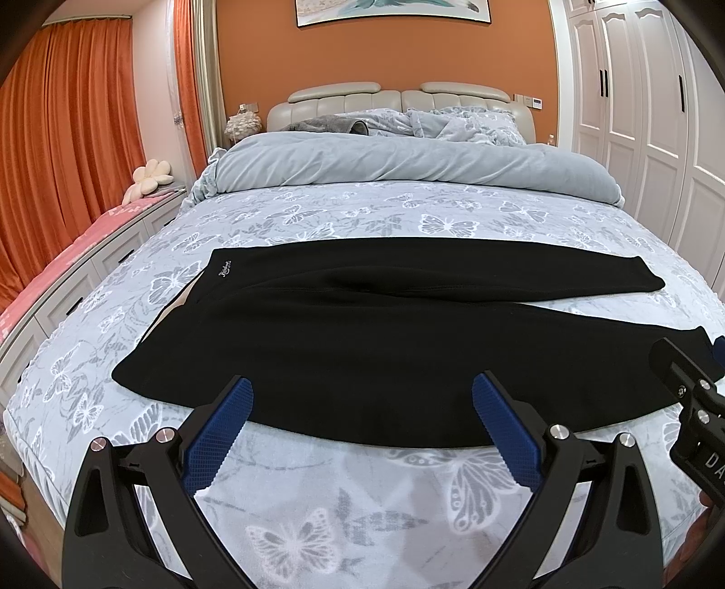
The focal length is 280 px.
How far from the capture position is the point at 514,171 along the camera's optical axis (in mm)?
780

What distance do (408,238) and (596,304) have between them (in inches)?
13.32

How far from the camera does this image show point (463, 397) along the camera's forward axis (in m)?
0.225

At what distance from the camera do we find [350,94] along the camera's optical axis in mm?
1517

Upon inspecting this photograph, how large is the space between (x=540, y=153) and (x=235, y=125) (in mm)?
2024

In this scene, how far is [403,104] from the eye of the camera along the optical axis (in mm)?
1498

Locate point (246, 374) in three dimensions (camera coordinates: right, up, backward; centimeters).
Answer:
(-11.7, -8.1, -26.2)

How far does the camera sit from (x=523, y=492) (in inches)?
5.94

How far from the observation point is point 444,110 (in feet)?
4.581

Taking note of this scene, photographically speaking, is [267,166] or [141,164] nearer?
[267,166]

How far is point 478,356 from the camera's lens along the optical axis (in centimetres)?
26.0

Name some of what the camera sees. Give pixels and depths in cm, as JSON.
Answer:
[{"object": "butterfly-print bedspread", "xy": [363, 508], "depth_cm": 16.5}]

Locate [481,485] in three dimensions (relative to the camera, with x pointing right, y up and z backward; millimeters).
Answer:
(94, -149, -165)

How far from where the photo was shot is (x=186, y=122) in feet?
4.667

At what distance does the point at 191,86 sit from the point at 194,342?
2065 millimetres

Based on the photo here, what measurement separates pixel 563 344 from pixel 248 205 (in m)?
0.887

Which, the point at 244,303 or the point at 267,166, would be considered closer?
the point at 244,303

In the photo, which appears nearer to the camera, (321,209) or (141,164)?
(321,209)
